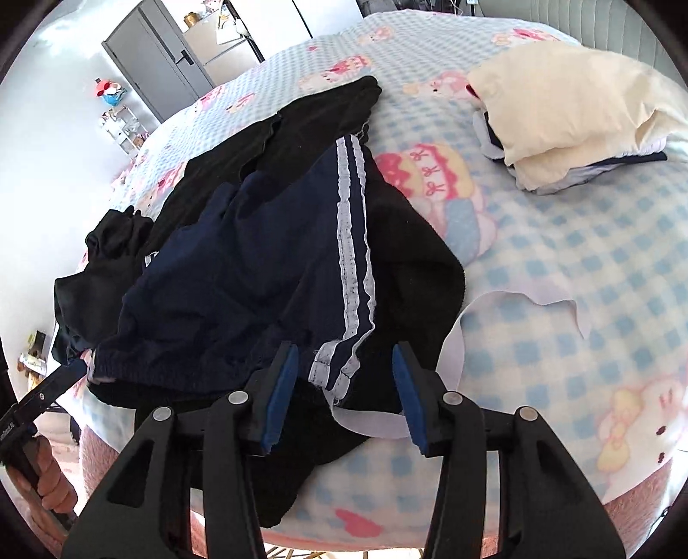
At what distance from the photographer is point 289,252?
0.676 ft

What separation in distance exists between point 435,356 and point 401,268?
0.208ft

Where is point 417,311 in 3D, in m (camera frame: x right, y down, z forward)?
(0.046, 0.017, 0.168)

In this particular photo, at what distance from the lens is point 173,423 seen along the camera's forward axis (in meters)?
0.06

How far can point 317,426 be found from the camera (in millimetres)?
157

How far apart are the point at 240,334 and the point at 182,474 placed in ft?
0.51

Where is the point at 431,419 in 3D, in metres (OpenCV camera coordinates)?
(0.025, 0.040, 0.068)

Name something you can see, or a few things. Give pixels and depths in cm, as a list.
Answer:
- checked blanket (559, 266): 15.7 cm
- black garment (412, 266): 17.8 cm

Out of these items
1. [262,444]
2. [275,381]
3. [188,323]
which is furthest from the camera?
[188,323]

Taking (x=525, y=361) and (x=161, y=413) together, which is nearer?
(x=161, y=413)

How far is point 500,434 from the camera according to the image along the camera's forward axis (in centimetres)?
6.2

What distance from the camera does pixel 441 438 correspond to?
0.06m

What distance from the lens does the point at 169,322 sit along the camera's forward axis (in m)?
0.20

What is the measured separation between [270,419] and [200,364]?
0.551ft

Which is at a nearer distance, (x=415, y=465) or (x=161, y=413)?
(x=161, y=413)

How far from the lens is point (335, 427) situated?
6.16 inches

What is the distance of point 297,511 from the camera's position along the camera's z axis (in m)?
0.14

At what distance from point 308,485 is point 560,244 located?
0.27 metres
